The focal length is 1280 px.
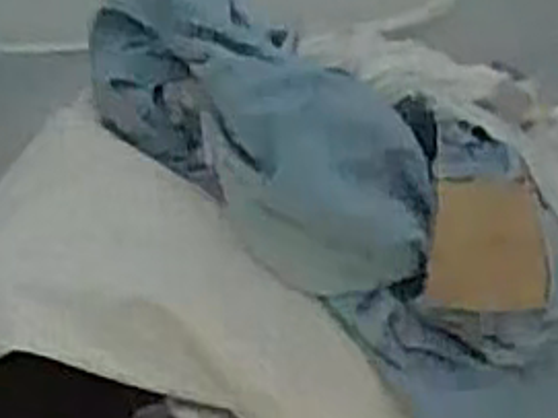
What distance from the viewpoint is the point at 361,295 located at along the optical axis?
24.30 inches

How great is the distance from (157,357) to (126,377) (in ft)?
0.05

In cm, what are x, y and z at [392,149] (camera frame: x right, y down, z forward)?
(5.2, -2.7, 59.1)

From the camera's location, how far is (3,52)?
1174 mm

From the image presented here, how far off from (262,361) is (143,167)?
128mm

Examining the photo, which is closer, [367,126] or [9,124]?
[367,126]

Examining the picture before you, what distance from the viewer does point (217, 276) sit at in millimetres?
595

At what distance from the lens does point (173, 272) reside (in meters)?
0.59

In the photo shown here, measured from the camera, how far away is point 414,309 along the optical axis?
0.62 metres

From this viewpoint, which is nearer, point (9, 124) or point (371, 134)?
point (371, 134)

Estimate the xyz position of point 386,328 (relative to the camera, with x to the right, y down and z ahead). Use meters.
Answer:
(0.051, 0.057, 0.617)

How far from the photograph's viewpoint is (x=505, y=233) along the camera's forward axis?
0.62 m

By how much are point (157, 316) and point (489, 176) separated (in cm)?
17.6

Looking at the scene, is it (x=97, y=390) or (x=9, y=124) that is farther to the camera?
(x=9, y=124)

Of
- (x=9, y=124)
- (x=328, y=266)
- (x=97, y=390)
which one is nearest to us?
(x=97, y=390)

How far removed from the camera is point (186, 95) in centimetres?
68.3

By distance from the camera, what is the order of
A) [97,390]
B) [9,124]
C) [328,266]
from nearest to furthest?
[97,390]
[328,266]
[9,124]

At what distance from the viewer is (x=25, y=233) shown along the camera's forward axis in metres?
0.58

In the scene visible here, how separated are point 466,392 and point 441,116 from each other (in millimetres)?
133

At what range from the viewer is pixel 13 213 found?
23.35 inches

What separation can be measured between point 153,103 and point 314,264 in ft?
0.45

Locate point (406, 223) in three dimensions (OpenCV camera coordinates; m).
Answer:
(0.059, 0.007, 0.600)

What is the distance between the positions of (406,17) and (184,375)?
80.6cm
